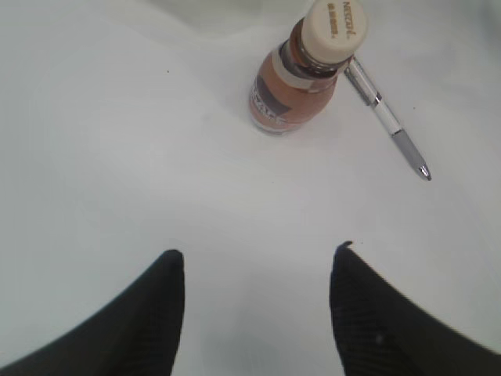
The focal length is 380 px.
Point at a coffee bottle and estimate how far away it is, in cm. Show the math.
Pixel: (301, 74)
Opposite edges: (283, 42), (334, 87)
Size in the image = √((334 - 283)² + (87 - 42)²) = 68 px
Actual size ≈ 4.4 cm
Depth = focal length × actual size / size in the image = 380 × 4.4 / 68 = 24.6 cm
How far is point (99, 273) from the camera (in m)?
0.331
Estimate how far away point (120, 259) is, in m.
0.334
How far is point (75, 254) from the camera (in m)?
0.330
